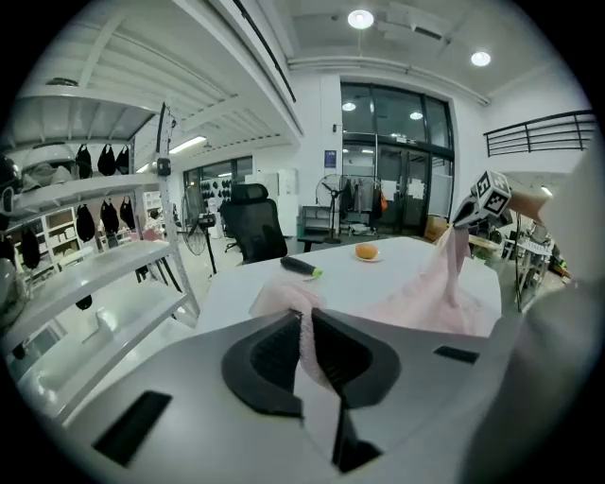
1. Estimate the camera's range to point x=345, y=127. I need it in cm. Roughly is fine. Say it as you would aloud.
two hundred ninety-nine centimetres
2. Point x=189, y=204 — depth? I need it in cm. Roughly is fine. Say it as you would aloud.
one hundred twenty-nine centimetres
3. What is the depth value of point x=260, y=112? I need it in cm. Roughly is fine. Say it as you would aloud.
one hundred ninety centimetres
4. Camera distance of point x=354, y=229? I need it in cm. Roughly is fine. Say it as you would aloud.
three hundred fifty centimetres
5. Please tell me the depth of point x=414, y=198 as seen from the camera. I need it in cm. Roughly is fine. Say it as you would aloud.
three hundred seventeen centimetres
